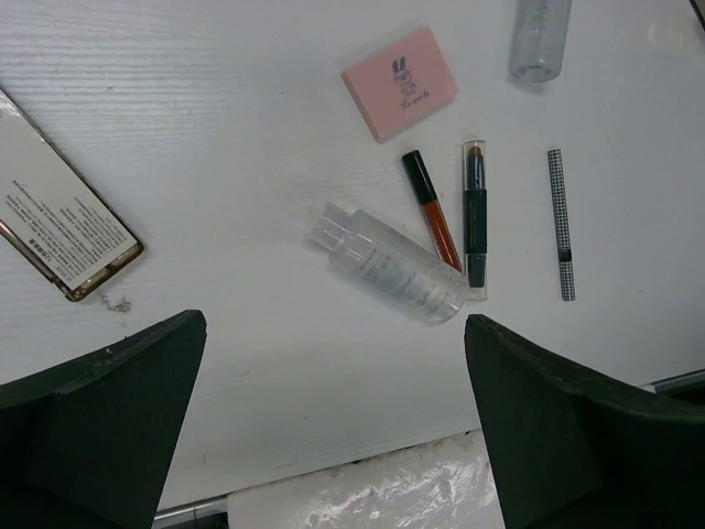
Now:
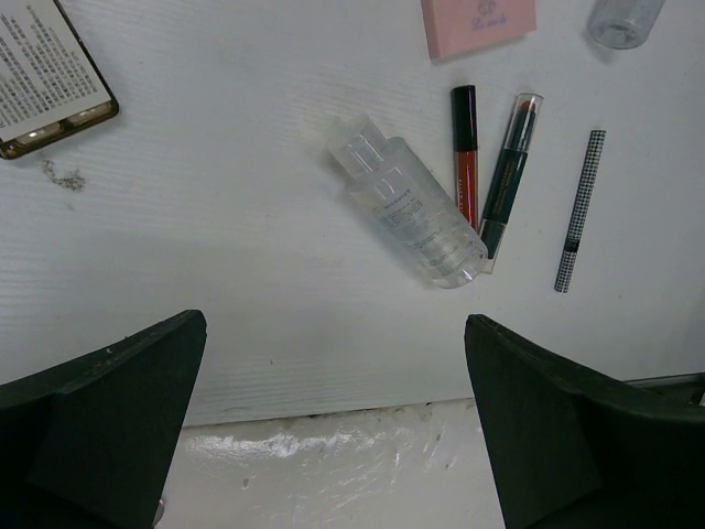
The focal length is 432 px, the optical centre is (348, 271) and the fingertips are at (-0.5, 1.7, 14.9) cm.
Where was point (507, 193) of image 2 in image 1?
[477, 227]
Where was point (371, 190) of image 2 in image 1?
[346, 257]
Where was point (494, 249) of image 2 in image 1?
[482, 278]
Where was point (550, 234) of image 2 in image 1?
[538, 250]
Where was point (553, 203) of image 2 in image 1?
[532, 223]
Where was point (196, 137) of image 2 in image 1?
[204, 251]
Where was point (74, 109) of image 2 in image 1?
[113, 255]
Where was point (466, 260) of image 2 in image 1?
[447, 294]
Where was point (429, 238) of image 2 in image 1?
[407, 283]
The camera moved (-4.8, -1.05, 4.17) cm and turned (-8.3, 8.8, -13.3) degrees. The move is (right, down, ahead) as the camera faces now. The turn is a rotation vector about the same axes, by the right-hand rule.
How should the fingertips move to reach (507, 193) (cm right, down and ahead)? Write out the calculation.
Match in image 1: (477, 227)
Lens distortion: small
Corrected for the turn = (477, 227) rotated by (8.3, -8.8, 13.3) degrees = (423, 189)
Disparity in x = 423 − 507 = -84 px
Pixels from centre = 423 − 348 = 75 px
Depth = (focal length × move right − pixels from centre × move ahead) ÷ disparity = (432 × (-4.8) − 75 × 4.17) ÷ (-84) = (-2073.6 − 312.75) ÷ (-84) = -2386.35 ÷ (-84) = 28.4 cm
Right of the camera = (x − centre x) × depth ÷ focal length = (507 − 348) × 28.4 ÷ 432 = 10.5 cm
Down from the camera = (y − centre y) × depth ÷ focal length = (193 − 271) × 28.4 ÷ 432 = -5.1 cm
Offset = (right, down, depth) − fingertips = (10.5, -5.1, 28.4) − (-0.5, 1.7, 14.9) = (11.0, -6.8, 13.5) cm
Between the fingers? no
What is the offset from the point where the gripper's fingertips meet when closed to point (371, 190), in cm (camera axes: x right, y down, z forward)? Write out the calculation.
Match in image 1: (346, 257)
Lens distortion: small
Corrected for the turn = (346, 257) rotated by (8.3, -8.8, 13.3) degrees = (290, 186)
Disparity in x = 290 − 371 = -81 px
Pixels from centre = 290 − 348 = -58 px
Depth = (focal length × move right − pixels from centre × move ahead) ÷ disparity = (432 × (-4.8) − (-58) × 4.17) ÷ (-81) = (-2073.6 − (-241.86)) ÷ (-81) = -1831.74 ÷ (-81) = 22.6 cm
Right of the camera = (x − centre x) × depth ÷ focal length = (371 − 348) × 22.6 ÷ 432 = 1.2 cm
Down from the camera = (y − centre y) × depth ÷ focal length = (190 − 271) × 22.6 ÷ 432 = -4.2 cm
Offset = (right, down, depth) − fingertips = (1.2, -4.2, 22.6) − (-0.5, 1.7, 14.9) = (1.7, -5.9, 7.7) cm
Between the fingers? no
